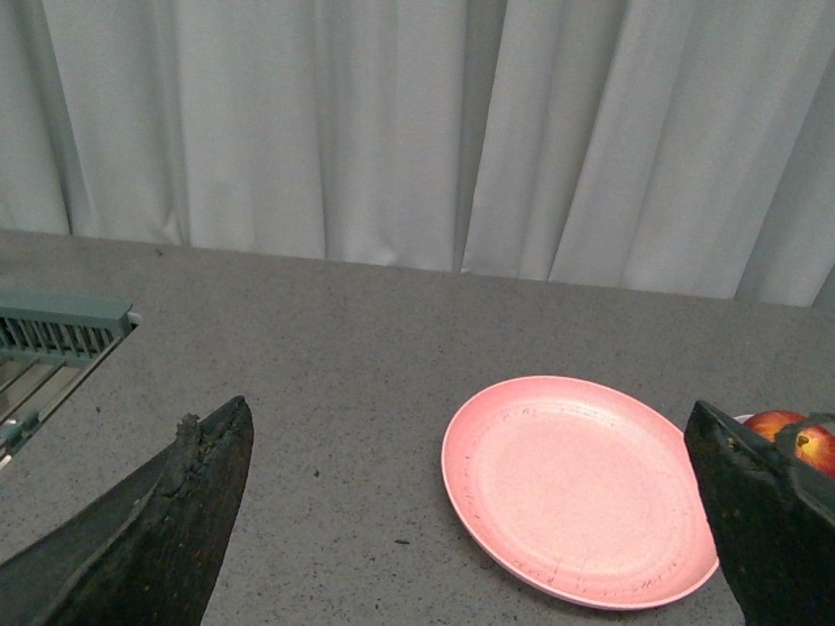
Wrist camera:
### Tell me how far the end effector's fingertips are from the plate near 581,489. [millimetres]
around 373 millimetres

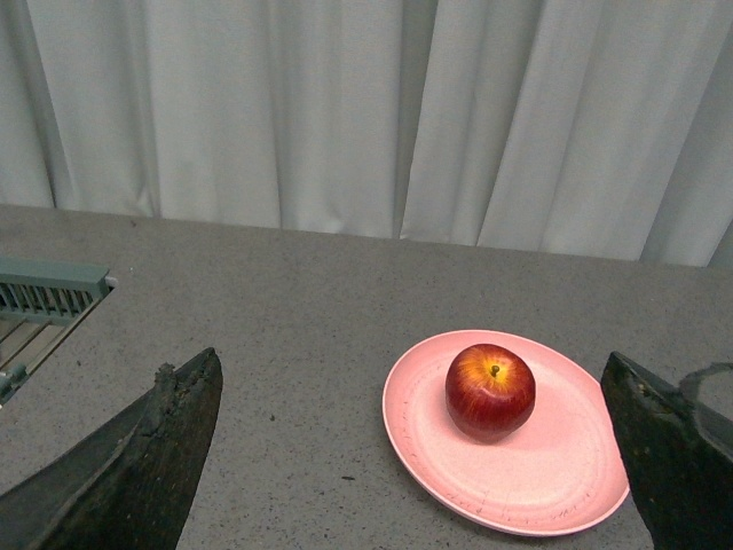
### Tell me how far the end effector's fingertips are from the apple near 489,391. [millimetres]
around 309 millimetres

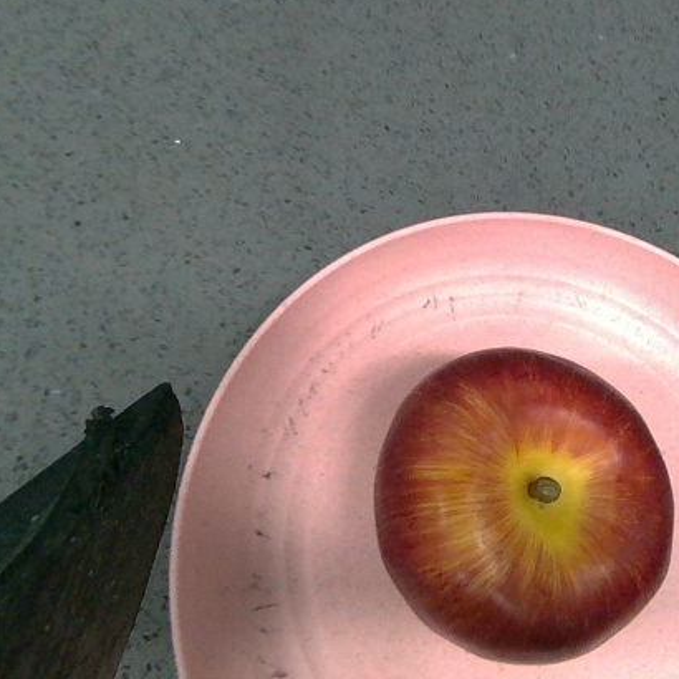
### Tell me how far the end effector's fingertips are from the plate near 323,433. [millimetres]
around 126 millimetres

